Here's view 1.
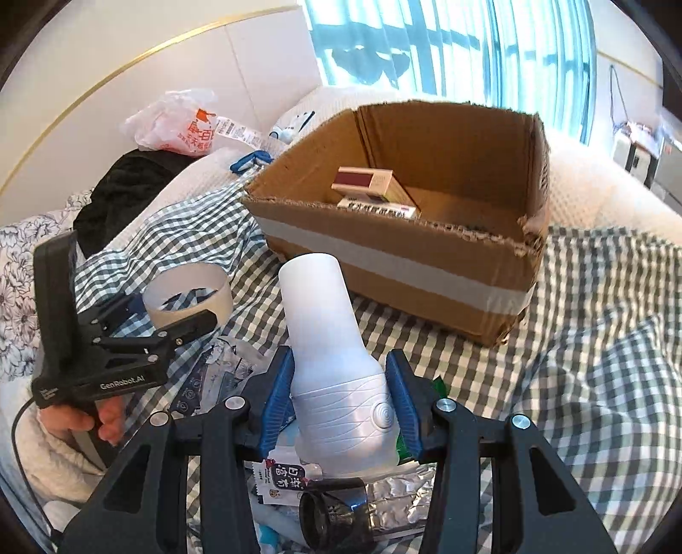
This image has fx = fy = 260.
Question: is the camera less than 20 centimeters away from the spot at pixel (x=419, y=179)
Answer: No

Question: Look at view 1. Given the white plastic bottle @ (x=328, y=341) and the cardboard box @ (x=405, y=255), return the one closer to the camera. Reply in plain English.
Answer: the white plastic bottle

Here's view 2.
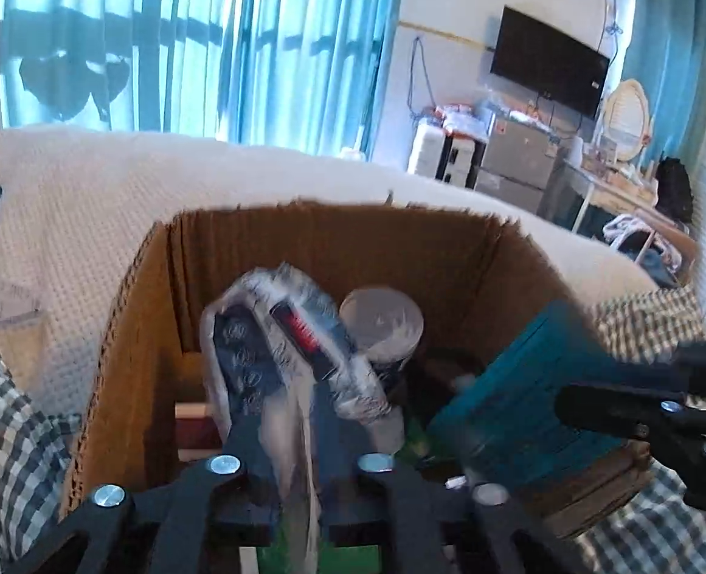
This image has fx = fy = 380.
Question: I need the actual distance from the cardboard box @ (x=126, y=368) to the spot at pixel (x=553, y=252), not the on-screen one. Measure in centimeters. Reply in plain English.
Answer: Estimated: 50.5 centimeters.

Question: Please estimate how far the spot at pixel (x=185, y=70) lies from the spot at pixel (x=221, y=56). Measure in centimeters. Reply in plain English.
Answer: It's about 38.3 centimeters.

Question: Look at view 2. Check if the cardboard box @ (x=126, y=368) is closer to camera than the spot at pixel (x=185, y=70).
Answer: Yes

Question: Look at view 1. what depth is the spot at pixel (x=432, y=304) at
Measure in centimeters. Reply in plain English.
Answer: The camera is 20.7 centimeters from the spot at pixel (x=432, y=304).

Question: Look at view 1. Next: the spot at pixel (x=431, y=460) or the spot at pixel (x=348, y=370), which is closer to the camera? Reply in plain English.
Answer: The spot at pixel (x=431, y=460), I think.

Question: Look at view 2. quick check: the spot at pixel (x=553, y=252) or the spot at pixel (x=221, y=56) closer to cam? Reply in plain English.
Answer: The spot at pixel (x=553, y=252), I think.

